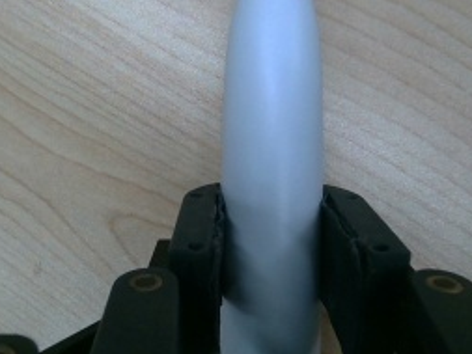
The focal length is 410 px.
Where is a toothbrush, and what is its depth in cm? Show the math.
Pixel: (271, 157)
Opposite edges: (222, 191), (320, 192)
Span in the image = sqrt((320 - 222)^2 + (192 - 191)^2) = 98 px
Real span: about 2.1 cm
Depth = focal length * real span / span in the image = 410 * 2.1 / 98 = 8.8 cm
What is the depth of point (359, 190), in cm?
10.9
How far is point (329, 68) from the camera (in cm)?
10.8
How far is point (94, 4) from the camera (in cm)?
11.2
